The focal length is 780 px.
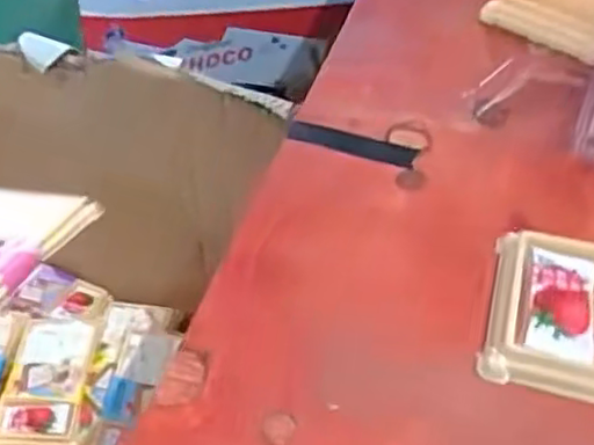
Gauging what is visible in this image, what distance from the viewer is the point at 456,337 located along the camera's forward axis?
0.32 meters

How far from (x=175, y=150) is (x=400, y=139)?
0.28 meters

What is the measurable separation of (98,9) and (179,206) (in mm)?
936

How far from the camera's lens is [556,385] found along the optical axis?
0.993 feet

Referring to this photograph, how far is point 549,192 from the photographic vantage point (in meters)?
0.40

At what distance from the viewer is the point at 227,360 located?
1.006 feet

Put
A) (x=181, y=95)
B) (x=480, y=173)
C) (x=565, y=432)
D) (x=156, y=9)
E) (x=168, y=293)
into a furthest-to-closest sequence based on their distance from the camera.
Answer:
(x=156, y=9) → (x=168, y=293) → (x=181, y=95) → (x=480, y=173) → (x=565, y=432)

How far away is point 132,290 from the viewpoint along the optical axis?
0.76 m

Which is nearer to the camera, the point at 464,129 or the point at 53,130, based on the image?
the point at 464,129

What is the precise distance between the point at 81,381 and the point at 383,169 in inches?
14.50

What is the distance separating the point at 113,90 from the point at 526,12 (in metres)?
0.32

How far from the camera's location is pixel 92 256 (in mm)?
746

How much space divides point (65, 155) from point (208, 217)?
0.14 m

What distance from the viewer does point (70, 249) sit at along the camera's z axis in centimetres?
74.8

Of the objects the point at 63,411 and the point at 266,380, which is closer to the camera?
the point at 266,380

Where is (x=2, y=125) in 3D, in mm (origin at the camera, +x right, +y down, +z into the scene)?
(-273, -90, 693)

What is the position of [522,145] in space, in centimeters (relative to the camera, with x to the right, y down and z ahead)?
(11.3, -3.9, 41.9)

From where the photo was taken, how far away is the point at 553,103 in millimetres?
455

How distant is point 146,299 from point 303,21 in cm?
89.4

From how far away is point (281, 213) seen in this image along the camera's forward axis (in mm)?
369

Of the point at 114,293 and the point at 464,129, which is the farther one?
the point at 114,293

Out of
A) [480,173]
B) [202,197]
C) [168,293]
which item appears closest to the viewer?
[480,173]

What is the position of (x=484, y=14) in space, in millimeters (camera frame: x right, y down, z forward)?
(116, -131, 518)
